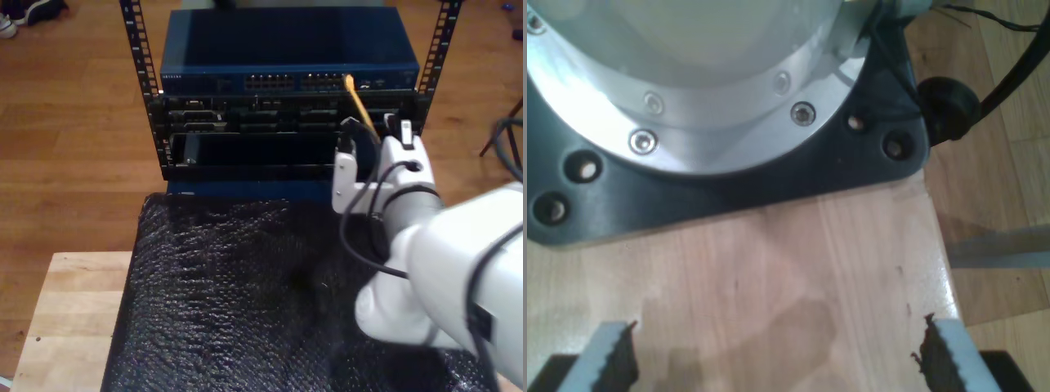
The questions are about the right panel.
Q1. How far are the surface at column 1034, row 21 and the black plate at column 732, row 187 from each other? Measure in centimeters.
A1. 108.4 cm

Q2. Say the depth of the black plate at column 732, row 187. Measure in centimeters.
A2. 17.8 cm

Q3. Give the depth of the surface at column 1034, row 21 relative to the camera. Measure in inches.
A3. 41.3 in

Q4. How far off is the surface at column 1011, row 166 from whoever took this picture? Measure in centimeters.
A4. 96.5 cm

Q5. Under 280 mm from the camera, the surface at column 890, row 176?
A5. yes

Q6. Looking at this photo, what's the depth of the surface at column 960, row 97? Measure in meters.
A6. 0.182 m

